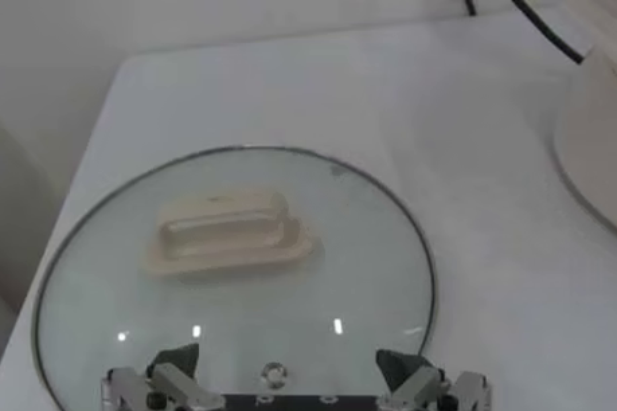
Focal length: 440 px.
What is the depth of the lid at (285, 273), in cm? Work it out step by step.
Actual size ≈ 28.2 cm
Edge pixels: (33, 317), (427, 249)
Size in the image = √((427 - 33)² + (317 - 249)²) = 400 px
Distance from the camera = focal length × actual size / size in the image = 440 × 28.2 / 400 = 31.0 cm
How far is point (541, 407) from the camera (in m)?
0.244
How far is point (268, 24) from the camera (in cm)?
55.1
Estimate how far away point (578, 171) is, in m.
0.328
